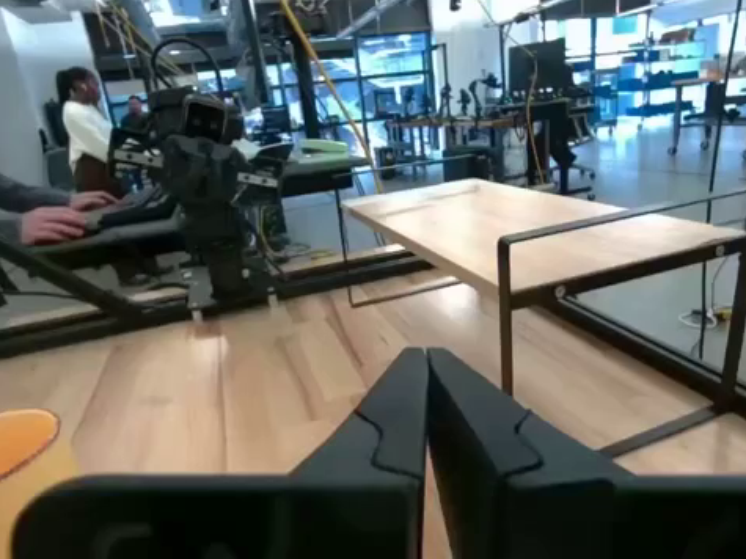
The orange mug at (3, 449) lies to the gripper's left.
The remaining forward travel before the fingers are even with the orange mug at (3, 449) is 15.5 centimetres.
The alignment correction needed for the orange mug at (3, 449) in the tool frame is 24.3 centimetres left and 14.9 centimetres down.
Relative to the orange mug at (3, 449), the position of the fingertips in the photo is higher.
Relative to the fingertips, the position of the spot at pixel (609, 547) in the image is lower.
